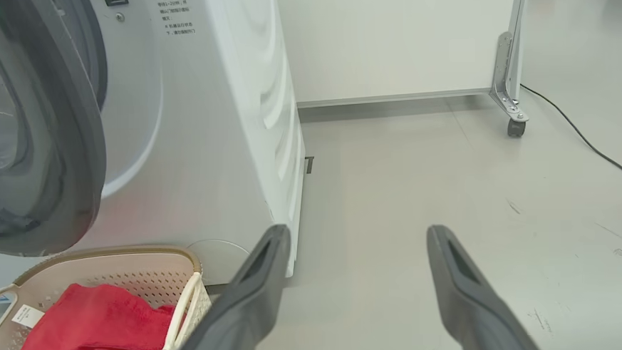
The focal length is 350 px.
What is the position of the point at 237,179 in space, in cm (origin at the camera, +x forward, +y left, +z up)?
(45.9, 9.4, -0.8)

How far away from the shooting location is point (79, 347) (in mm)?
411

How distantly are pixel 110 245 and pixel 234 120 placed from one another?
0.281 metres

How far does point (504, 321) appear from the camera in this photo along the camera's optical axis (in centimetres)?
6.8

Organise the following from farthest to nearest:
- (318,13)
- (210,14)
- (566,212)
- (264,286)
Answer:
(318,13) > (566,212) > (210,14) > (264,286)

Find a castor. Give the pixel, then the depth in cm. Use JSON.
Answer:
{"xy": [516, 128], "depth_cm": 88.3}

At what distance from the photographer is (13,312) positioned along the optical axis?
46.7 centimetres

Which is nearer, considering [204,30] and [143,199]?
[204,30]

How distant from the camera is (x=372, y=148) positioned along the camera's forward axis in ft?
3.177

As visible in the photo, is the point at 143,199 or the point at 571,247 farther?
the point at 571,247

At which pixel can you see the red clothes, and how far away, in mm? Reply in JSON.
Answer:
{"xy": [88, 339], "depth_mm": 419}

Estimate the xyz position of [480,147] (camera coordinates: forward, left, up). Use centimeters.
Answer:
(89.1, -44.0, 7.4)

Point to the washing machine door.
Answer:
(56, 182)

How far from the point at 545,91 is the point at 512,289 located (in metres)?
0.897

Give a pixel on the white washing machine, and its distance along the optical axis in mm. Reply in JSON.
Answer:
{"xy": [231, 89], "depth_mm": 398}

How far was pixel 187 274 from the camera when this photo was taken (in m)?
0.506

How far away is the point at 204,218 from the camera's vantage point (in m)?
0.493

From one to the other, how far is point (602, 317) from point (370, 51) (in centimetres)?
79.4

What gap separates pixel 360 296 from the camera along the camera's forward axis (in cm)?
55.1

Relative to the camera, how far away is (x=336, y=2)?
0.915 m

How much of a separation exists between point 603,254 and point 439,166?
0.395m
